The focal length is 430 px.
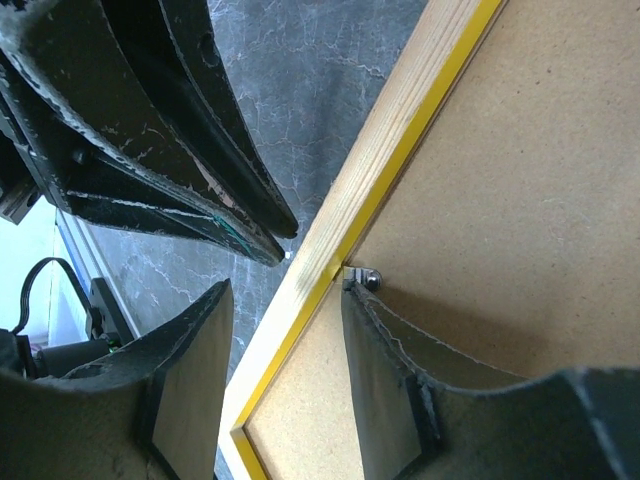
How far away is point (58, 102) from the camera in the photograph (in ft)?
0.278

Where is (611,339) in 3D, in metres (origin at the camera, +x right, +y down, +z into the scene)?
(0.065, 0.022, 0.100)

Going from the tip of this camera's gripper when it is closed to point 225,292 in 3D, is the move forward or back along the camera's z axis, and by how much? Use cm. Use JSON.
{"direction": "back", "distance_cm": 2.0}

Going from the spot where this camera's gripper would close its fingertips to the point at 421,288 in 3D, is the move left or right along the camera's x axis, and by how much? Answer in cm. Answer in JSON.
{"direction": "right", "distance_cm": 4.2}

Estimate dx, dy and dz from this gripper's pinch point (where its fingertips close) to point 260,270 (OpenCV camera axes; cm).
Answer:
(-1.8, -0.2, 6.5)

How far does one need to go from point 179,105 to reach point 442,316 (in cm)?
9.9

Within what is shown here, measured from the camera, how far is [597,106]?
99mm

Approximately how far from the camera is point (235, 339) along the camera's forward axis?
0.234m

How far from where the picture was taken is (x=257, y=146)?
0.693ft

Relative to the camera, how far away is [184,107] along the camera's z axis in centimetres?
12.5

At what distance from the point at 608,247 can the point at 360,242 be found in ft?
0.234

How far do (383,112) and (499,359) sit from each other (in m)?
0.077

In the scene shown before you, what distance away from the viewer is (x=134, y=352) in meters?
0.083

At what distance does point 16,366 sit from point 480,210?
33.5 cm

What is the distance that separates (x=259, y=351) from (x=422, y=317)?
83 mm

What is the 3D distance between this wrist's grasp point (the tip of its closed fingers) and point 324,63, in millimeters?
93

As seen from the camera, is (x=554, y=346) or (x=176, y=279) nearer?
(x=554, y=346)

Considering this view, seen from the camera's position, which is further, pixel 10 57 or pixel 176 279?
pixel 176 279

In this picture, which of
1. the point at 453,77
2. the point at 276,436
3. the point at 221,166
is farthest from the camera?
the point at 276,436

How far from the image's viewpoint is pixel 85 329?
0.429m

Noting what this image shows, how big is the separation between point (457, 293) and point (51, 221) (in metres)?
0.608

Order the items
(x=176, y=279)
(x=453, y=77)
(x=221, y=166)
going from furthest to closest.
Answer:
(x=176, y=279) → (x=221, y=166) → (x=453, y=77)

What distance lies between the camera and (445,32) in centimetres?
11.5

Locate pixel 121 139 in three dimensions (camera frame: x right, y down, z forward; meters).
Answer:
(-0.048, -0.024, 0.102)

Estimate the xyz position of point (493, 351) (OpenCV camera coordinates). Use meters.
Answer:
(0.046, 0.030, 0.118)

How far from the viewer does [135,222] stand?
6.23 inches

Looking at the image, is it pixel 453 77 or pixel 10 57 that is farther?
pixel 453 77
